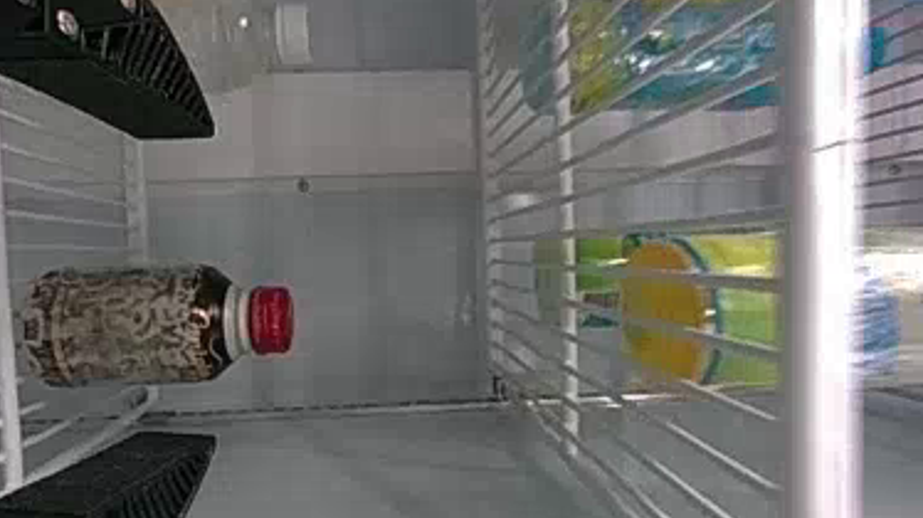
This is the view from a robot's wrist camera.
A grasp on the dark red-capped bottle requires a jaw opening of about 6.1 centimeters.
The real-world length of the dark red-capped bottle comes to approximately 13.2 centimeters.
